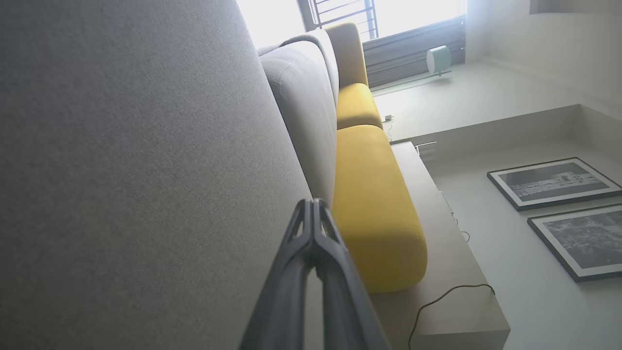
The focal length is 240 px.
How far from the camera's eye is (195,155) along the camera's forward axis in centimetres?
19.6

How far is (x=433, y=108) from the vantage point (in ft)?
7.462

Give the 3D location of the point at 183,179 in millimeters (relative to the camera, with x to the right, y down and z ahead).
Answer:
(-96, 9, 181)

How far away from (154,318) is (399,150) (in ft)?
6.143

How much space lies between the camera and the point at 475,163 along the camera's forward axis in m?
1.887

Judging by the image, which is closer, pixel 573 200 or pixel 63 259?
pixel 63 259

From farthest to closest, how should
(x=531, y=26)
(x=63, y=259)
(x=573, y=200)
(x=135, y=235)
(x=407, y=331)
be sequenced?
(x=531, y=26) → (x=573, y=200) → (x=407, y=331) → (x=135, y=235) → (x=63, y=259)

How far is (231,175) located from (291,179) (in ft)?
0.555

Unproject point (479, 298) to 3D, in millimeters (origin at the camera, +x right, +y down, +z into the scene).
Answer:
(612, 472, 823)

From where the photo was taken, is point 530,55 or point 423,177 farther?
point 530,55

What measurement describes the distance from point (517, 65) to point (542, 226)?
210.0 cm

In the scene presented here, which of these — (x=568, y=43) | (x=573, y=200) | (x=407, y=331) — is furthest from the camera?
(x=568, y=43)

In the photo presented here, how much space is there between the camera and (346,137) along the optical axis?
4.972 feet

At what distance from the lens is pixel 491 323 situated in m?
0.752

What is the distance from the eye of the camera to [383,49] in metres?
3.176

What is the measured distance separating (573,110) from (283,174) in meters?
2.547

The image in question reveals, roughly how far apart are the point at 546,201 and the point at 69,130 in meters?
2.071

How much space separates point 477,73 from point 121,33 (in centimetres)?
347.4

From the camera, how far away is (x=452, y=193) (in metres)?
1.689

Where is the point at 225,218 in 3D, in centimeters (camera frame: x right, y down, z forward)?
(-7.7, 4.6, 21.8)

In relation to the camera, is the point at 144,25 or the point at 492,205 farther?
the point at 492,205

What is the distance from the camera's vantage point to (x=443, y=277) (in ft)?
3.036

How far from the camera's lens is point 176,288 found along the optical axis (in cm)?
16.3
